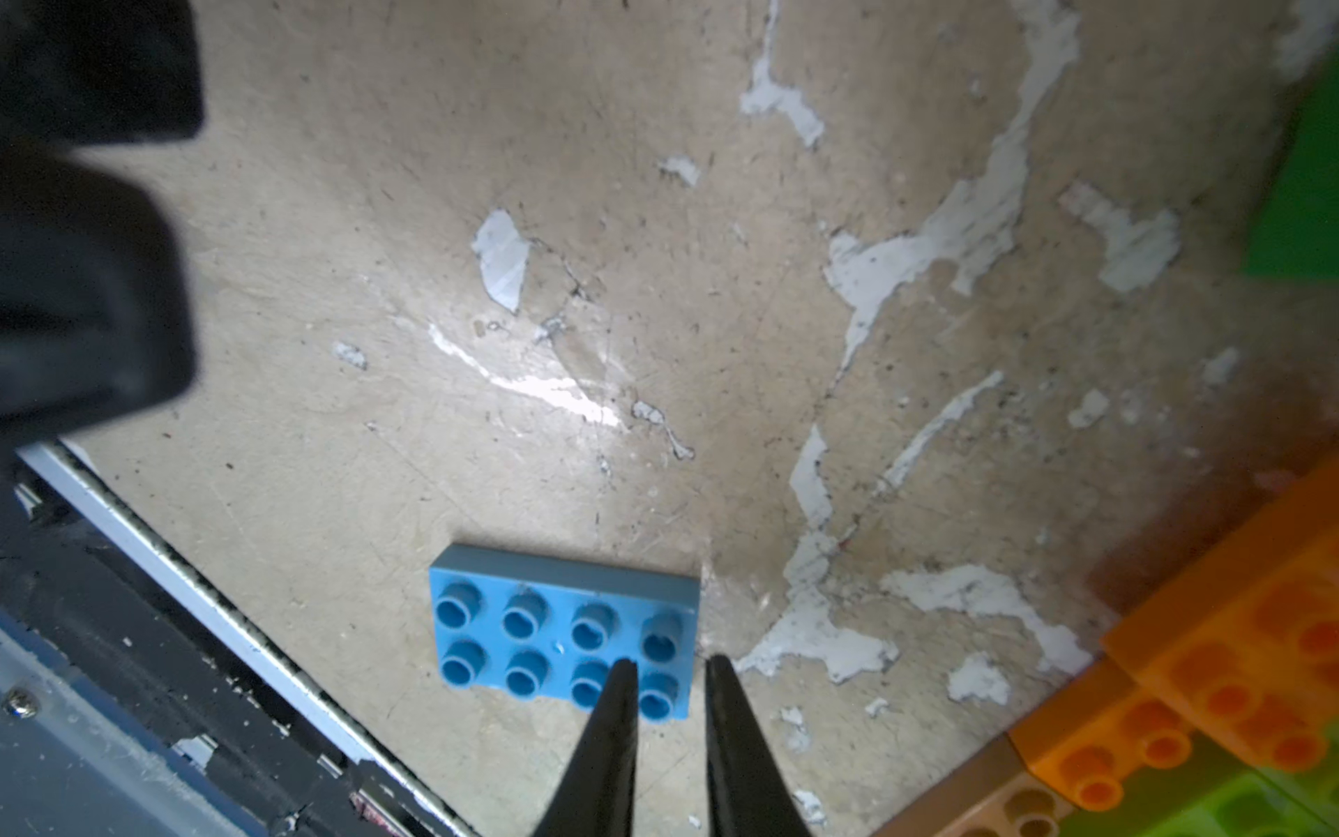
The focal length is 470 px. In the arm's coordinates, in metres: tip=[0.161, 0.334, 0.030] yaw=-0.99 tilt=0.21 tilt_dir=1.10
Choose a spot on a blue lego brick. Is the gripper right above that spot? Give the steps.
Blue lego brick: pixel (551, 630)
Going straight down, the gripper lands at: (674, 646)
Error right in the image ≈ -0.029 m
Error up in the image ≈ -0.001 m
Image right, in the arm's axes = (cos(yaw), sin(yaw)) = (cos(-0.99), sin(-0.99)) = (0.549, -0.836)
Image up, in the arm's axes = (-sin(yaw), cos(yaw)) = (0.836, 0.549)
Move = error right * image right + error up * image up = -0.029 * (0.549, -0.836) + (-0.001) * (0.836, 0.549) = (-0.017, 0.024) m
Goal = tip + move = (0.161, 0.334) + (-0.017, 0.024) = (0.144, 0.358) m
Length of the move = sqrt((-0.017)^2 + 0.024^2) = 0.029 m
Lined up (within 0.02 m)? 0.029 >= 0.02, so no
